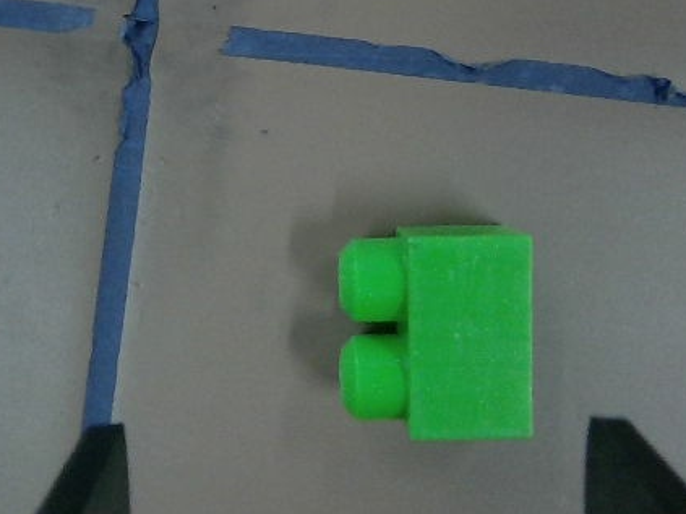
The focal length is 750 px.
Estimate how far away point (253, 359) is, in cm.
26.4
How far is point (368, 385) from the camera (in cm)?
23.4
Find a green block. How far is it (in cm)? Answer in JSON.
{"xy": [450, 373], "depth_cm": 22.8}
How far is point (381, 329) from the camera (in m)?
0.261
